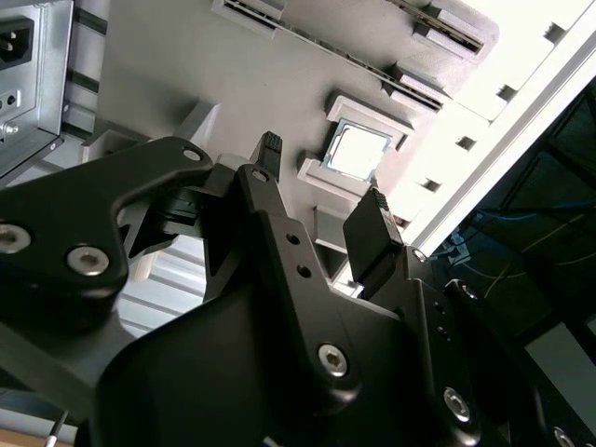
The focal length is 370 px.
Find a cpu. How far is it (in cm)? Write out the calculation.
Position in the image: (358, 152)
Opposite edges: (331, 140), (379, 160)
Size in the image = √((379 - 331)² + (160 - 140)²) = 52 px
Real size ≈ 3.6 cm
Depth = focal length · real size / size in the image = 370 · 3.6 / 52 = 25.6 cm
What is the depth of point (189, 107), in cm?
24.8
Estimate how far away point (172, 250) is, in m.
0.33
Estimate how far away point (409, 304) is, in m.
0.10
